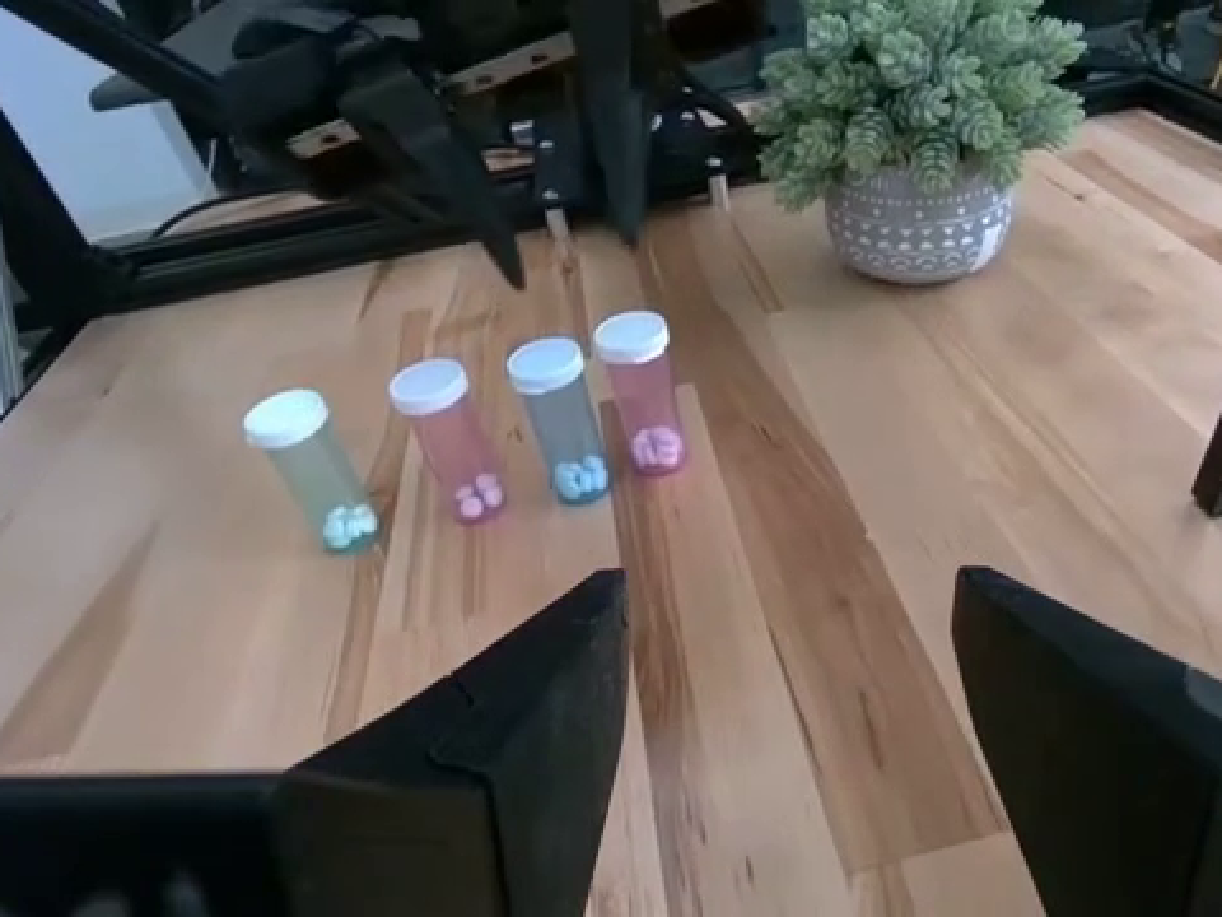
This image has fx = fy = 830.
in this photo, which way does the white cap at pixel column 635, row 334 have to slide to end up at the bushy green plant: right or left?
right
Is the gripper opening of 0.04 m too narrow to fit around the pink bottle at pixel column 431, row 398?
No.
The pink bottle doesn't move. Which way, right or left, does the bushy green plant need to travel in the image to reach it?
left
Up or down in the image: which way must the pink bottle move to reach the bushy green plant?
up
